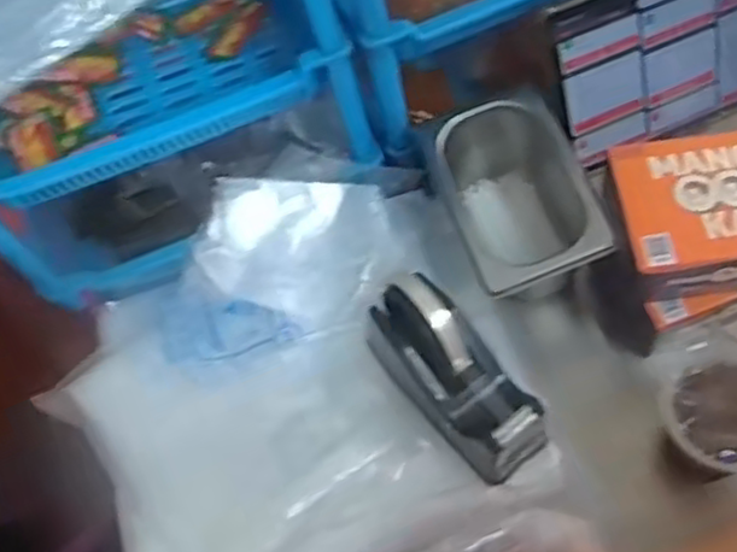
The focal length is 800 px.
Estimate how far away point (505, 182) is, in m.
0.613
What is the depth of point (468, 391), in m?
0.546
